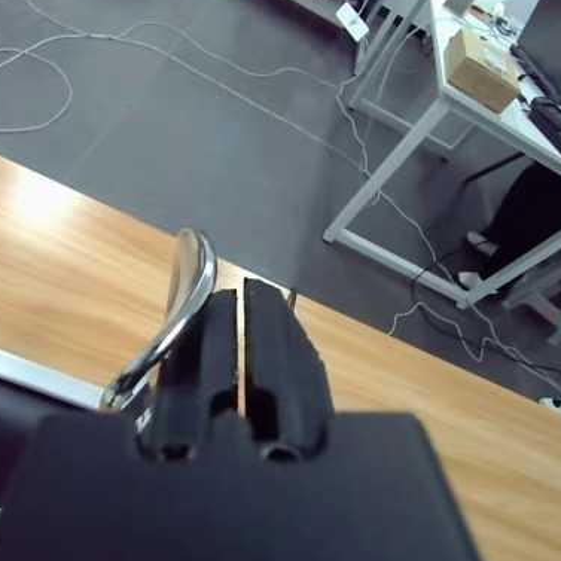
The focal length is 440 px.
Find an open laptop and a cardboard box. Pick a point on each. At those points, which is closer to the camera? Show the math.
Open laptop: pixel (560, 34), depth ≈ 161.2 cm
Cardboard box: pixel (481, 61), depth ≈ 126.3 cm
Compare the depths: 126.3 < 161.2
Answer: cardboard box
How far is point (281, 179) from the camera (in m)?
2.050
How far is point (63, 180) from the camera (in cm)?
155.1
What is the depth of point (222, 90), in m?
2.260
